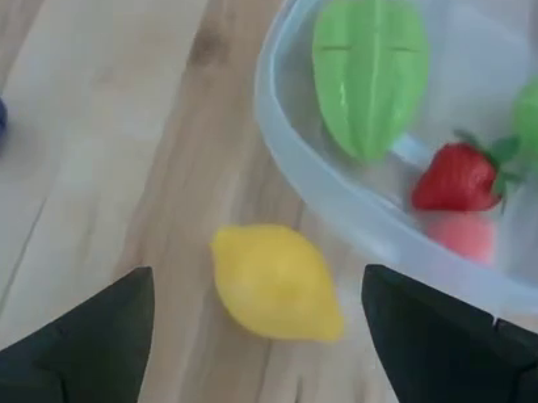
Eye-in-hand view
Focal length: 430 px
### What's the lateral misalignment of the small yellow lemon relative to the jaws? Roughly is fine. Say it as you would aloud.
right eleven millimetres

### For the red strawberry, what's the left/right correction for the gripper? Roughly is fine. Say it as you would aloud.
right eighty-eight millimetres

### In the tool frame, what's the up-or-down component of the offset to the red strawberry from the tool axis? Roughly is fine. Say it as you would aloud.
up five millimetres

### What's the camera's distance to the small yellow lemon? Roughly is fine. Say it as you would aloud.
one hundred sixty-two millimetres

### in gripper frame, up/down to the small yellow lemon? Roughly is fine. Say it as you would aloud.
down twenty-eight millimetres

